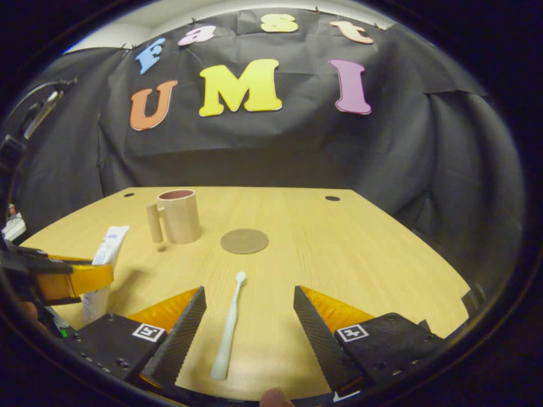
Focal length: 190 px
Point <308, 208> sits 484 millimetres from the camera.
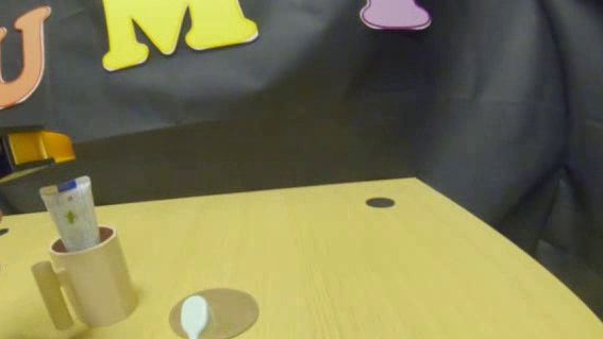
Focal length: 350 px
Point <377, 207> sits 556 millimetres from the camera.
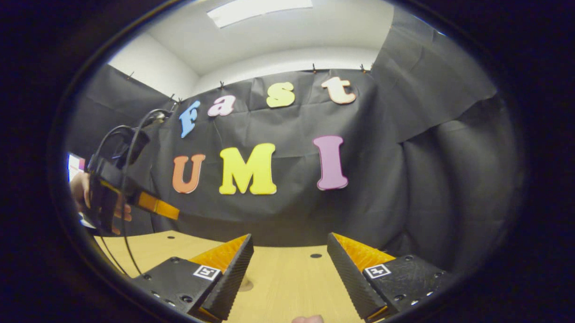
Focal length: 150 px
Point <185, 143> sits 963 millimetres from the camera.
